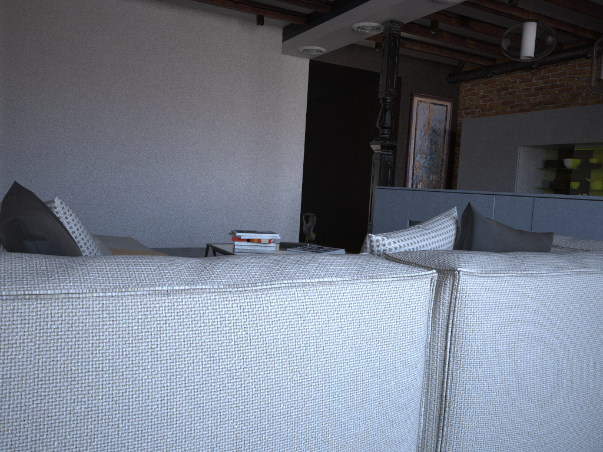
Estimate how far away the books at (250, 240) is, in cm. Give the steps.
Edge pixels: (231, 239), (275, 241)
True size ≈ 27.0 cm
Size in pixels = sqrt((275 - 231)^2 + (241 - 239)^2) = 44 px
Focal length ≈ 520 px
Depth = focal length * true size / size in pixels = 520 * 27.0 / 44 = 319.1 cm
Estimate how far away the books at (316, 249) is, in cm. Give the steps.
Edge pixels: (286, 249), (345, 250)
True size ≈ 34.3 cm
Size in pixels = sqrt((345 - 286)^2 + (250 - 249)^2) = 59 px
Depth = focal length * true size / size in pixels = 520 * 34.3 / 59 = 302.3 cm
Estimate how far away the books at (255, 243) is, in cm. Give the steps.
Edge pixels: (233, 242), (275, 242)
True size ≈ 25.8 cm
Size in pixels = 275 - 233 = 42 px
Depth = focal length * true size / size in pixels = 520 * 25.8 / 42 = 319.4 cm
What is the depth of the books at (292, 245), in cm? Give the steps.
Edge pixels: (279, 244), (306, 244)
True size ≈ 17.8 cm
Size in pixels = 306 - 279 = 27 px
Depth = focal length * true size / size in pixels = 520 * 17.8 / 27 = 342.8 cm
